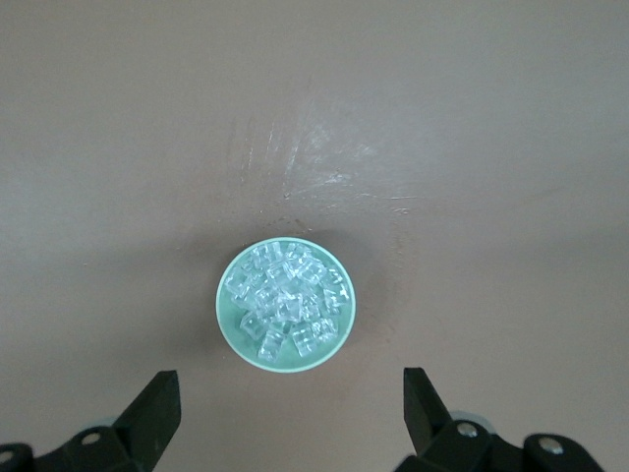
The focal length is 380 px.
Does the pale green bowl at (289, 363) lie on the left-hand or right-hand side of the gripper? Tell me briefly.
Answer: I'm going with left.
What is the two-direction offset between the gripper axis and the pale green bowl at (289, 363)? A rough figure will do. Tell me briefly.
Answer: The gripper should go 0.01 metres left and 0.09 metres down.
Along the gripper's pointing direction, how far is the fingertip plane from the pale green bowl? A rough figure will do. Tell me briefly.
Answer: 0.21 metres.
